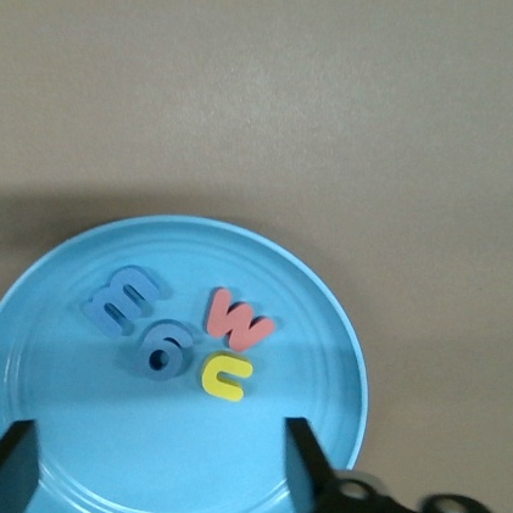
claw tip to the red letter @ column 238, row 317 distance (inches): 3.5
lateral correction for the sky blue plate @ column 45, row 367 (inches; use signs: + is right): -2.6
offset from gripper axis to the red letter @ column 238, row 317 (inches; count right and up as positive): (1.4, 0.8)
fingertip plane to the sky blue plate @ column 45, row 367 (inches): 3.2
